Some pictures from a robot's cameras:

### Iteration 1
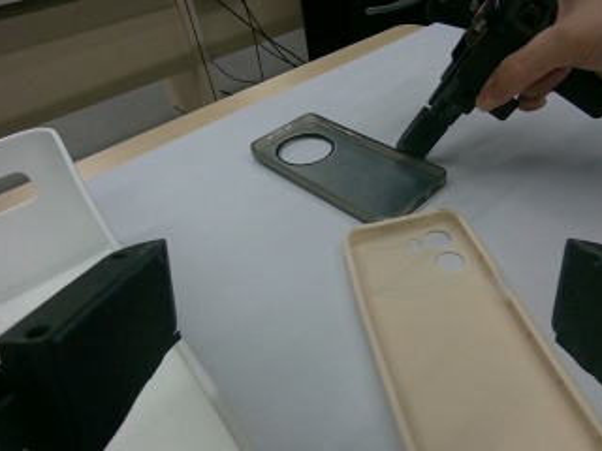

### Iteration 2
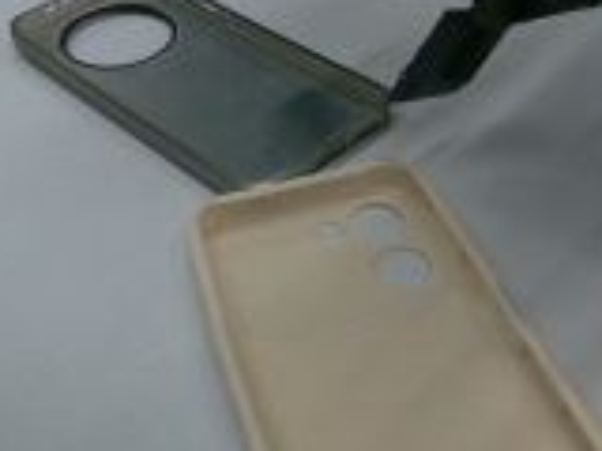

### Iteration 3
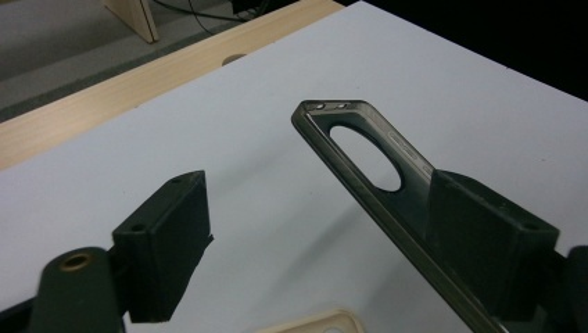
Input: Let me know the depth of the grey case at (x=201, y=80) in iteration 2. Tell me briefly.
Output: About 335 millimetres.
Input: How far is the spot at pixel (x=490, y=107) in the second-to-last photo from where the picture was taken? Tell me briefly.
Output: Somewhere near 322 millimetres.
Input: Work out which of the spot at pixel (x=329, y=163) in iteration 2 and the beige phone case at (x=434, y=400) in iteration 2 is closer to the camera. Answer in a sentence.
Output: The beige phone case at (x=434, y=400) in iteration 2 is closest.
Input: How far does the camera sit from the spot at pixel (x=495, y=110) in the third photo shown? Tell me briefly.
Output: Estimated at 348 millimetres.
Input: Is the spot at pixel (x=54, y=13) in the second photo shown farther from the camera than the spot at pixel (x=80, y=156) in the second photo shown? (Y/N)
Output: Y
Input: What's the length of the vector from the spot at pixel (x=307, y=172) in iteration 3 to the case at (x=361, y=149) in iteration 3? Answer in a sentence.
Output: That's roughly 64 millimetres.
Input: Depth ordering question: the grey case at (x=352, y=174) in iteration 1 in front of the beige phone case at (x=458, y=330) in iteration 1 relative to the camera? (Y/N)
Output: N
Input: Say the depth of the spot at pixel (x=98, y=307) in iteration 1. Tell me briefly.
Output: Estimated at 68 millimetres.
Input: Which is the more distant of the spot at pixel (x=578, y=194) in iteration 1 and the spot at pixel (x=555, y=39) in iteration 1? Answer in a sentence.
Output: The spot at pixel (x=578, y=194) in iteration 1 lies farther out.
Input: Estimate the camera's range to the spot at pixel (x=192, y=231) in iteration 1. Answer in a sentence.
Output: The spot at pixel (x=192, y=231) in iteration 1 sits about 313 millimetres away.
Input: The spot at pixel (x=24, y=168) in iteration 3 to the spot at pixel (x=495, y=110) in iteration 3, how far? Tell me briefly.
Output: Somewhere around 491 millimetres.
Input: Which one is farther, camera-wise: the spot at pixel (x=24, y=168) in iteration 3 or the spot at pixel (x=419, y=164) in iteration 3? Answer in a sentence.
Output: It's the spot at pixel (x=24, y=168) in iteration 3.
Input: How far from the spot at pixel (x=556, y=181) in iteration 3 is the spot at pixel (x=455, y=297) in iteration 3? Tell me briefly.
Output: About 283 millimetres.
